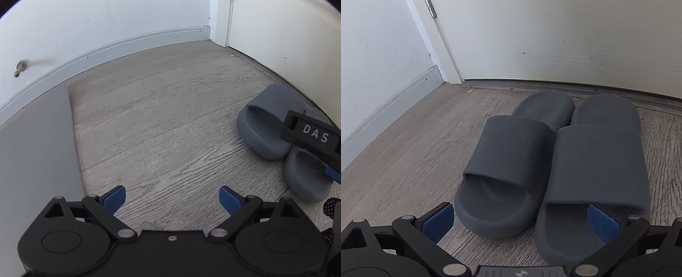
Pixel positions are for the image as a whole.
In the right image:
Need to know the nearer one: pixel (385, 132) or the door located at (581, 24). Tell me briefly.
The door located at (581, 24) is closer to the camera.
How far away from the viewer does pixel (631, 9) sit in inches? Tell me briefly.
Roughly 10.3 in from the viewpoint.
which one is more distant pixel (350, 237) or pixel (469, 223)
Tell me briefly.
Looks like pixel (469, 223).
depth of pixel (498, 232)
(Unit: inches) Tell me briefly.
About 7.8 in from the camera.
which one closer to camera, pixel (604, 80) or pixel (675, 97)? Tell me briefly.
Pixel (675, 97) is nearer.
